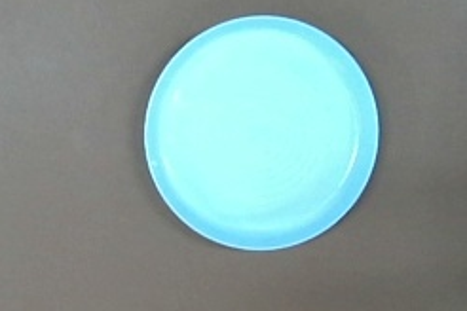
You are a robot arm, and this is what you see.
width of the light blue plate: 7.4 in
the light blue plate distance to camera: 23.5 in
